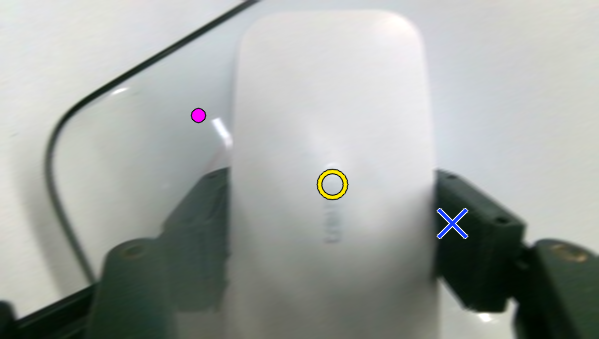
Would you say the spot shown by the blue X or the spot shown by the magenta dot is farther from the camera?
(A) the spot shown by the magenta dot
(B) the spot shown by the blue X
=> (A)
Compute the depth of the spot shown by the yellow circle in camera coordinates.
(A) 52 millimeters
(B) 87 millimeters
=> (B)
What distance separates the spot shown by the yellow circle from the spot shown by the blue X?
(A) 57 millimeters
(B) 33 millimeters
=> (B)
